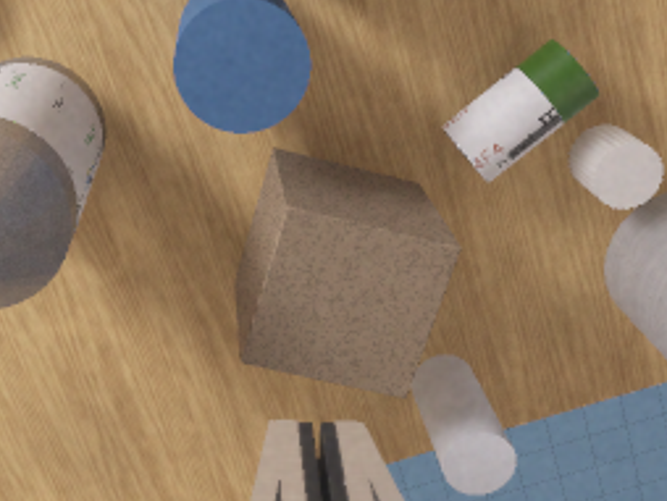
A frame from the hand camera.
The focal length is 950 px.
d(the cylinder at (240, 56), the box at (342, 274)) (centimetres) = 9.5
the cylinder at (240, 56) depth (from camera) (centimetres) = 35.0
the battery at (521, 108) distance from lens (centimetres) = 41.5
the box at (342, 274) range from camera (centimetres) = 37.9
the spot at pixel (3, 386) z distance from camera (centimetres) = 47.0
estimated 3D distance, the spot at pixel (3, 386) to the battery at (521, 108) (centimetres) = 28.5
distant one of the spot at pixel (555, 358), the cap at (615, 166) = spot at pixel (555, 358)
